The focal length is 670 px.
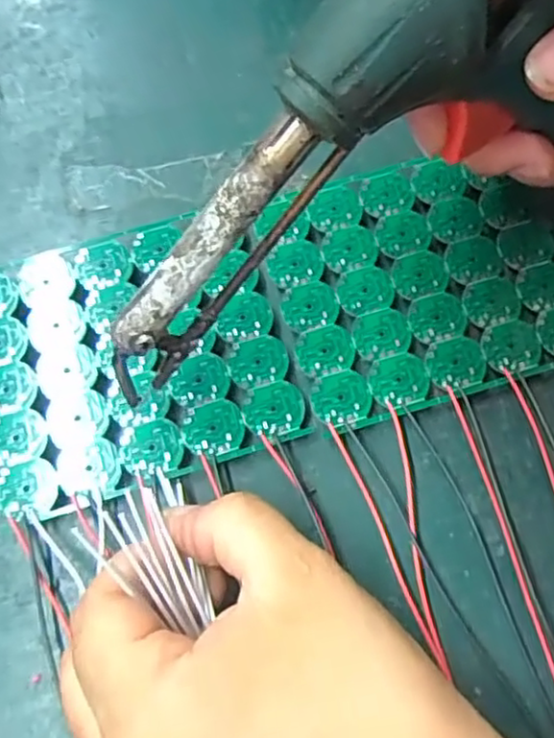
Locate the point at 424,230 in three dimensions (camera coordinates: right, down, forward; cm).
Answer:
(5.7, -5.3, 25.4)

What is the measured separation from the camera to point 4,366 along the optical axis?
242 millimetres

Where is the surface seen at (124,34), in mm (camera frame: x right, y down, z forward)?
(-69, -151, 298)

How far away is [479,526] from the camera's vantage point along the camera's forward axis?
22.9 centimetres

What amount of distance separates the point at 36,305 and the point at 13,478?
63mm

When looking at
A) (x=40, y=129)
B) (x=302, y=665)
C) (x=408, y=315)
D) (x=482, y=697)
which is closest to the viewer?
(x=302, y=665)

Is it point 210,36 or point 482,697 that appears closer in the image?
point 482,697

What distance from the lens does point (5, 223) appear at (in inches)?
10.54

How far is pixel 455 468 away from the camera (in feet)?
0.771

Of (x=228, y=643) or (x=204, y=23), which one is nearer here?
(x=228, y=643)

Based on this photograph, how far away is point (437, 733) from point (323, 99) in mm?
149

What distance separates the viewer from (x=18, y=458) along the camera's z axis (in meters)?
0.232

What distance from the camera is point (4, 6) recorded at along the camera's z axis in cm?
30.4

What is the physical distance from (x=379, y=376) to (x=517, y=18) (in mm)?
120

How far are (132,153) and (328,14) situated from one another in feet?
0.473

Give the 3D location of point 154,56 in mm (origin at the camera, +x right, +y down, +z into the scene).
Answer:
(-54, -138, 291)

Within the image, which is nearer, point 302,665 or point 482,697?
point 302,665

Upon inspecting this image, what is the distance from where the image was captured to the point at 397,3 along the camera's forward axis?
0.145 metres

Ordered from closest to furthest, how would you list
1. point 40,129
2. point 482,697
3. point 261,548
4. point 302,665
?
point 302,665, point 261,548, point 482,697, point 40,129

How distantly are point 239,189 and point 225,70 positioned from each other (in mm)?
144

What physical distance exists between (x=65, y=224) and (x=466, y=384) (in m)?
0.167

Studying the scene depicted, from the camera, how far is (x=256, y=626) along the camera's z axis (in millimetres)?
165

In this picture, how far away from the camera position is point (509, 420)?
23.8 centimetres
